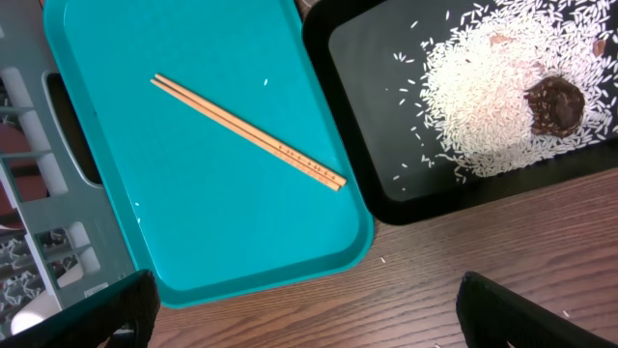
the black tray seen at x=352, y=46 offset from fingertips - 1.5 inches to the right, 2.3 inches up, 8.7 inches forward.
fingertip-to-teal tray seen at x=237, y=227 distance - 10.3 inches.
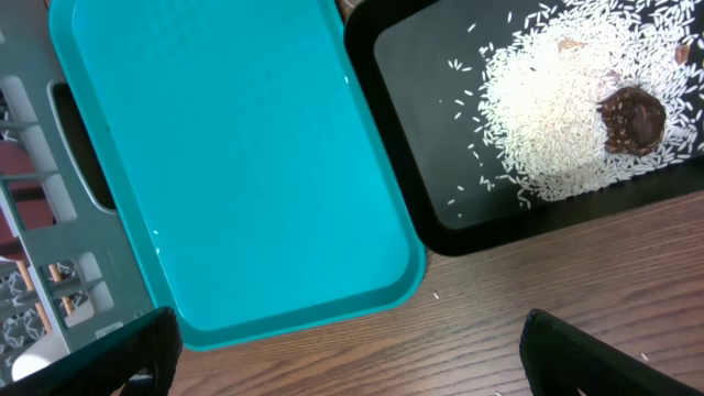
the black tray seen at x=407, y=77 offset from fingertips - 1.7 inches to the right, 1.6 inches up, 8.5 inches forward.
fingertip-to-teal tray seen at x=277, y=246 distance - 10.0 inches.
